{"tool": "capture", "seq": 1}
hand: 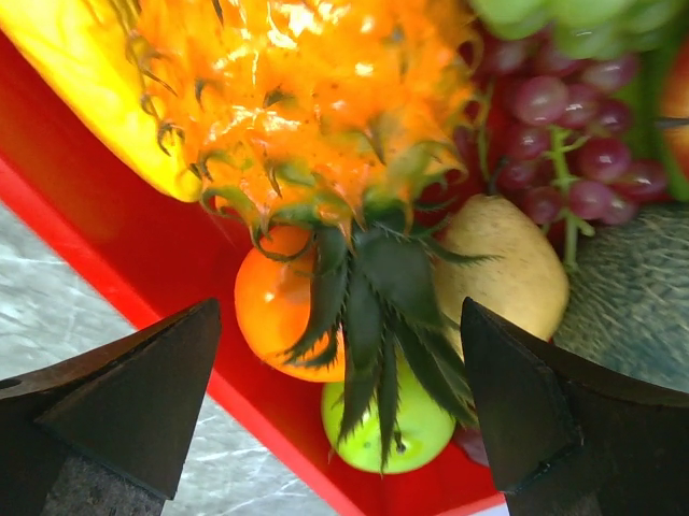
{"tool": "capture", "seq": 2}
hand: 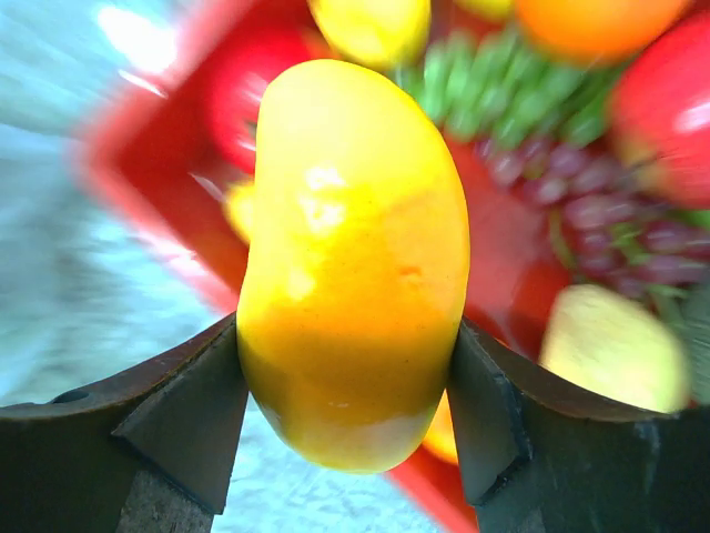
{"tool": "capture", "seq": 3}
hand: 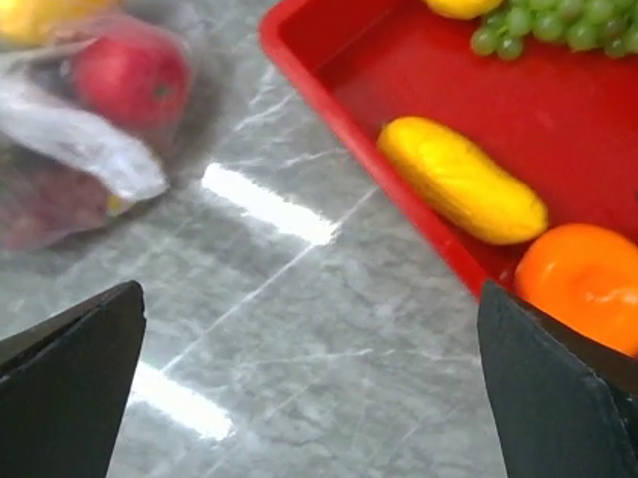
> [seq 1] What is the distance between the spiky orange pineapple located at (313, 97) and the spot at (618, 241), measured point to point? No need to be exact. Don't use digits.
Sixteen centimetres.
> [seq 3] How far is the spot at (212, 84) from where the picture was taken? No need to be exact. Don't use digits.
Forty-seven centimetres.
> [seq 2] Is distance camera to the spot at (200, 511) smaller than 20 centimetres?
Yes.
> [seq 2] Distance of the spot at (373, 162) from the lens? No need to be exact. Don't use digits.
Ten centimetres.
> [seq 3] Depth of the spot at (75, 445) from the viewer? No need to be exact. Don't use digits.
Eleven centimetres.
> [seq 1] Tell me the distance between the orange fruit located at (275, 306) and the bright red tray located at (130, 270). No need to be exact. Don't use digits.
Six centimetres.
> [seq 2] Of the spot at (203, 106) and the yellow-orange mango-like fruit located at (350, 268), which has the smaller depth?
The yellow-orange mango-like fruit located at (350, 268).
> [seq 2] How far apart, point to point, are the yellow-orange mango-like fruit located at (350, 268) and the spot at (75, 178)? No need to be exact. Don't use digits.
Twenty-eight centimetres.
